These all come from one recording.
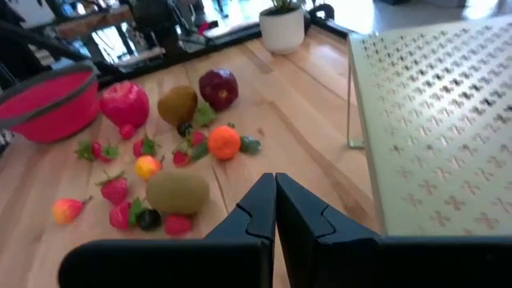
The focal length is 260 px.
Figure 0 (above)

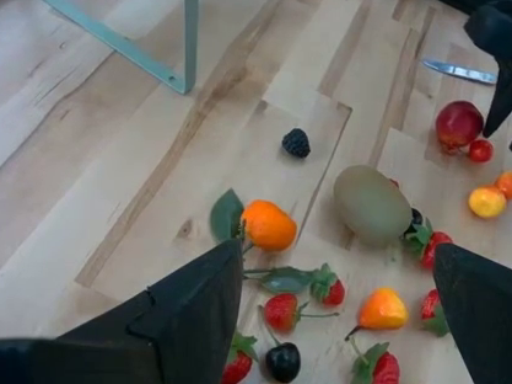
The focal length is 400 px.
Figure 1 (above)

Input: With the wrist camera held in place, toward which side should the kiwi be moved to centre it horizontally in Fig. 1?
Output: Left.
